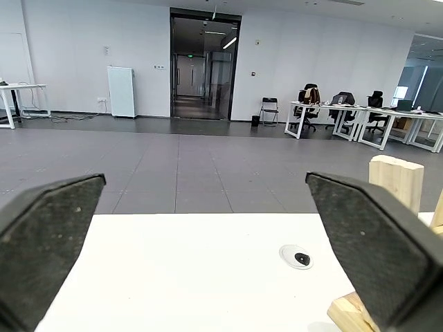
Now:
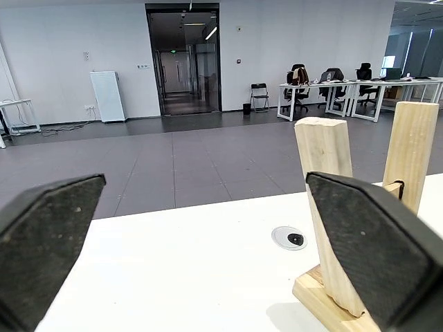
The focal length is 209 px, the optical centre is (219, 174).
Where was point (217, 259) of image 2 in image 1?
[224, 270]
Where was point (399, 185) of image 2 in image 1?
hidden
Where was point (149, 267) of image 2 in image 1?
[157, 269]
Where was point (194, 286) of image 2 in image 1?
[202, 294]
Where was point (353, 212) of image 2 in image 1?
on the gripper
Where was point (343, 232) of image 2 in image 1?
on the gripper
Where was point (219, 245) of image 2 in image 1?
[227, 257]
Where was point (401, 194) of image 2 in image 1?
hidden
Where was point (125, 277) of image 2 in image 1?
[134, 276]
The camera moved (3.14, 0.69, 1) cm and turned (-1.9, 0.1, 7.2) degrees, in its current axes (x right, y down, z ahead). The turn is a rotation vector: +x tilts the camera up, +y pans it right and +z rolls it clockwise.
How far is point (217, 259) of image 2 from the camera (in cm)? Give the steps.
Same point in image 1: (224, 270)
Lens distortion: small
With the camera's turn undone = (224, 270) rotated by (1.9, -0.1, -7.2) degrees = (235, 260)
Disparity in x = 235 - 217 = 18 px
Pixels from centre = 235 - 219 = 16 px
Depth = (focal length · move right - pixels from centre · move ahead) / disparity = (209 · 3.14 - 16 · 1) / 18 = (656.26 - 16) / 18 = 640.26 / 18 = 35.6 cm
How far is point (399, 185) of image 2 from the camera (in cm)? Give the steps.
Same point in image 1: hidden, so can't triangulate
Estimated depth ≈ 18.2 cm
